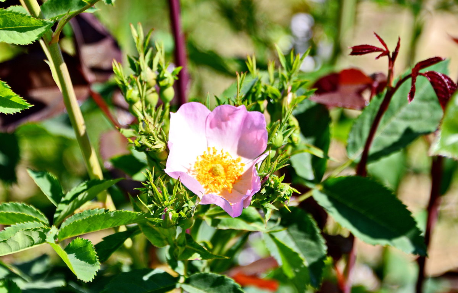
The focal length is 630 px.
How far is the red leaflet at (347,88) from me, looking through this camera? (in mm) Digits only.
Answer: 361
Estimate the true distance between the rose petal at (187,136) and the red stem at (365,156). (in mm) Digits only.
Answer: 94
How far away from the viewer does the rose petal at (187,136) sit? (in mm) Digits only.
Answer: 292
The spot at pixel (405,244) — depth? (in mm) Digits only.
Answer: 298
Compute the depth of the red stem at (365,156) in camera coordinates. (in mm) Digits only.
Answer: 320
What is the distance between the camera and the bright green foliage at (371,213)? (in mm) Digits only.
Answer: 308
